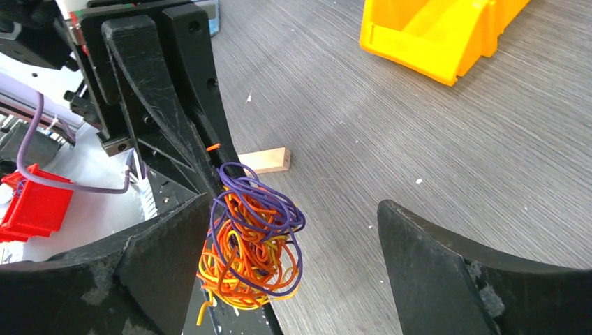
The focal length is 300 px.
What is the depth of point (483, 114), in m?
0.275
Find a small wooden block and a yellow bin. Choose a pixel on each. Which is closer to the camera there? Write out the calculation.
Small wooden block: at (268, 160), depth ≈ 36.5 cm
Yellow bin: at (453, 21), depth ≈ 32.6 cm
Comparison: 32.6 < 36.5
Closer: yellow bin
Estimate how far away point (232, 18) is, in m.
0.574
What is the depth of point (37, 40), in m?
0.227
